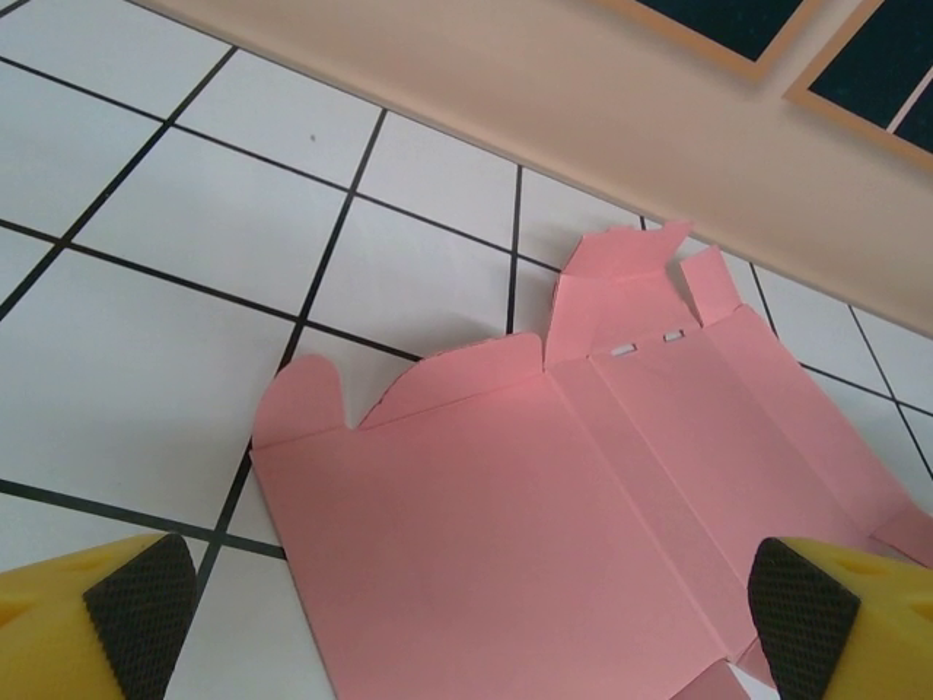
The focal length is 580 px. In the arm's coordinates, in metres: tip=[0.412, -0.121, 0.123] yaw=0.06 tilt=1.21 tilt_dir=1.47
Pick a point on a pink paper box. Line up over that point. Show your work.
Pink paper box: pixel (540, 524)
Spot straight below the gripper: (322, 694)
Gap right in the image ~ 0.079 m
Gap up in the image ~ 0.067 m
Image right, in the arm's axes = (cos(yaw), sin(yaw)) = (cos(0.06), sin(0.06)) = (0.998, 0.060)
Image up, in the arm's axes = (-sin(yaw), cos(yaw)) = (-0.060, 0.998)
Move = gap right * image right + gap up * image up = 0.079 * (0.998, 0.060) + 0.067 * (-0.060, 0.998) = (0.075, 0.072) m
Target = tip + move = (0.412, -0.121) + (0.075, 0.072) = (0.487, -0.049) m
Length of the move = sqrt(0.075**2 + 0.072**2) = 0.104 m
Already lined up (within 0.02 m)? 0.104 >= 0.02, so no
